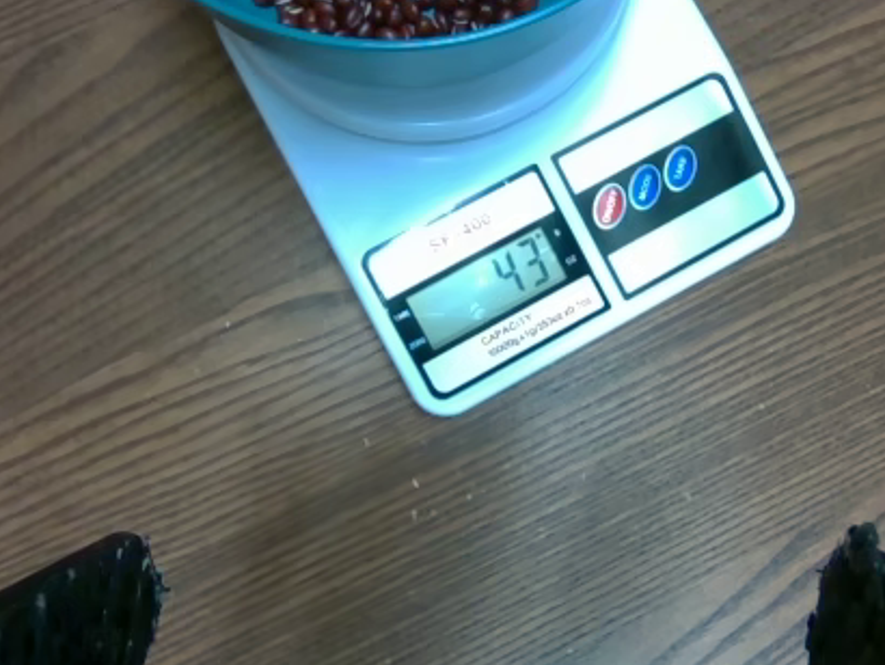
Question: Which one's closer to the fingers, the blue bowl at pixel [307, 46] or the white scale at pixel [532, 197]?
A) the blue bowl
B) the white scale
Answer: A

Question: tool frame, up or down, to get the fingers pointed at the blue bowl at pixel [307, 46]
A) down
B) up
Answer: B

